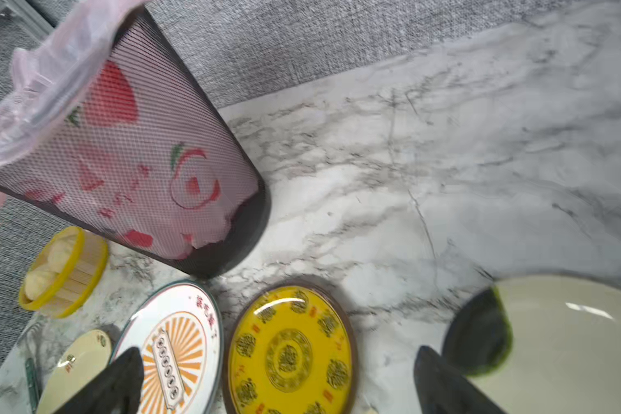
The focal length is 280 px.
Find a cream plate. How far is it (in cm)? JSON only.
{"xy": [84, 358], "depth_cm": 44.7}
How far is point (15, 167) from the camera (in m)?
0.21
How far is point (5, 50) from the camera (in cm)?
63.1
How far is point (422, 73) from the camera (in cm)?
40.8
